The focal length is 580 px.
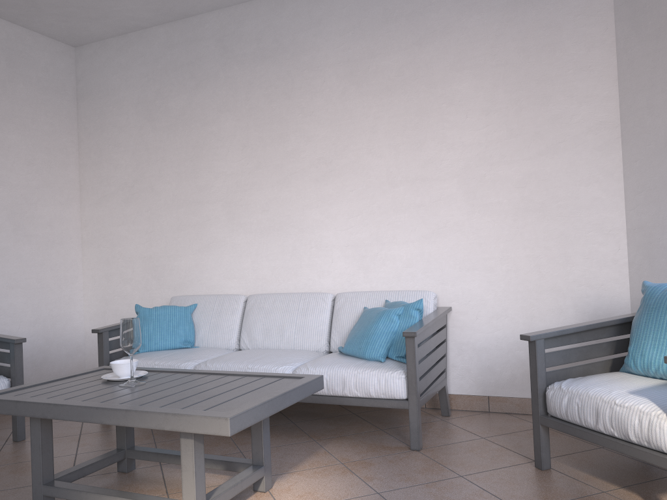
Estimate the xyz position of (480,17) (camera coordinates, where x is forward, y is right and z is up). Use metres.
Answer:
(3.56, 0.90, 1.43)

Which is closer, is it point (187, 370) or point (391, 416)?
point (187, 370)

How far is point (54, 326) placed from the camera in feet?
15.2

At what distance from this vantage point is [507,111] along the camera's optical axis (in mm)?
3490

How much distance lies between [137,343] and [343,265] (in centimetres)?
174

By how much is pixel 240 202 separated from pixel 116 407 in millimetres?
2388

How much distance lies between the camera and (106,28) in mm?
4606

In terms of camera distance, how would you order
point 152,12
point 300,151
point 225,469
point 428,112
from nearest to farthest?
point 225,469
point 428,112
point 300,151
point 152,12

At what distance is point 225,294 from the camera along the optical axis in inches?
162

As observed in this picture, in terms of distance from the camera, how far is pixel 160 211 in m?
4.57

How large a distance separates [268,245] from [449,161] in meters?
1.41

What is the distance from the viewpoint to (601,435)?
2229 mm

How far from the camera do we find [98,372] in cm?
283

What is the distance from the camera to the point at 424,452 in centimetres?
285

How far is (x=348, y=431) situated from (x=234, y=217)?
5.99 ft

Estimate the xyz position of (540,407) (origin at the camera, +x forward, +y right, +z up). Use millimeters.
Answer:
(2544, 914, -693)

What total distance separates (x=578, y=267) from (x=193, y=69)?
3.10m

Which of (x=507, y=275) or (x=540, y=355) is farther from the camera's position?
(x=507, y=275)

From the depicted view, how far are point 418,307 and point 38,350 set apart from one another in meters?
3.09

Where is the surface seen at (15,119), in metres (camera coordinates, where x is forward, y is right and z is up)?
(4.41, -2.43, 1.00)

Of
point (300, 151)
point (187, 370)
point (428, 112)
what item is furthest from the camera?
point (300, 151)

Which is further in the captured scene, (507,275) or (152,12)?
(152,12)

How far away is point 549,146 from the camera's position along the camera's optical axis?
3392 mm
